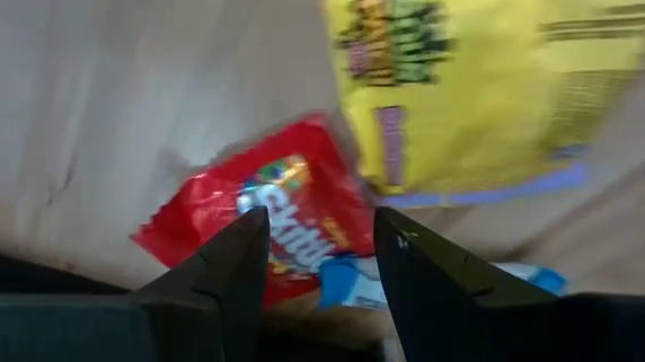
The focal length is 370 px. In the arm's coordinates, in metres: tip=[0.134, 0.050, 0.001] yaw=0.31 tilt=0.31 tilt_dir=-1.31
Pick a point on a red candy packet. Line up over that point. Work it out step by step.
Red candy packet: at (316, 187)
Going straight down, the gripper lands at: (324, 201)
Offset right in the picture ≈ -0.003 m
Offset up in the picture ≈ 0.005 m
Picture right, in the arm's axes = (cos(yaw), sin(yaw)) = (cos(0.31), sin(0.31)) = (0.952, 0.305)
Picture up, in the arm's axes = (-sin(yaw), cos(yaw)) = (-0.305, 0.952)
Move = offset right × picture right + offset up × picture up = -0.003 × (0.952, 0.305) + 0.005 × (-0.305, 0.952) = (-0.004, 0.004) m
Goal = tip + move = (0.134, 0.050) + (-0.004, 0.004) = (0.130, 0.054) m
Length of the move = √((-0.004)² + 0.004²) = 0.006 m
Lined up to begin with (within 0.02 m)? 0.006 < 0.02, so yes
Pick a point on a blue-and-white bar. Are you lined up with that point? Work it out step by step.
Blue-and-white bar: at (354, 283)
Going straight down, the gripper lands at: (324, 201)
Offset right in the picture ≈ 0.014 m
Offset up in the picture ≈ -0.044 m
Picture right, in the arm's axes = (cos(yaw), sin(yaw)) = (cos(0.31), sin(0.31)) = (0.952, 0.305)
Picture up, in the arm's axes = (-sin(yaw), cos(yaw)) = (-0.305, 0.952)
Move = offset right × picture right + offset up × picture up = 0.014 × (0.952, 0.305) + (-0.044) × (-0.305, 0.952) = (0.027, -0.038) m
Goal = tip + move = (0.134, 0.050) + (0.027, -0.038) = (0.161, 0.012) m
Length of the move = √(0.027² + (-0.038)²) = 0.047 m
Lined up (within 0.02 m)? 0.047 ≥ 0.02, so no
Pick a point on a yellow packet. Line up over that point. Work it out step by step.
Yellow packet: at (459, 80)
Going straight down, the gripper lands at: (324, 201)
Offset right in the picture ≈ 0.029 m
Offset up in the picture ≈ 0.045 m
Picture right, in the arm's axes = (cos(yaw), sin(yaw)) = (cos(0.31), sin(0.31)) = (0.952, 0.305)
Picture up, in the arm's axes = (-sin(yaw), cos(yaw)) = (-0.305, 0.952)
Move = offset right × picture right + offset up × picture up = 0.029 × (0.952, 0.305) + 0.045 × (-0.305, 0.952) = (0.014, 0.052) m
Goal = tip + move = (0.134, 0.050) + (0.014, 0.052) = (0.148, 0.102) m
Length of the move = √(0.014² + 0.052²) = 0.054 m
Lined up to begin with (within 0.02 m)? 0.054 ≥ 0.02, so no
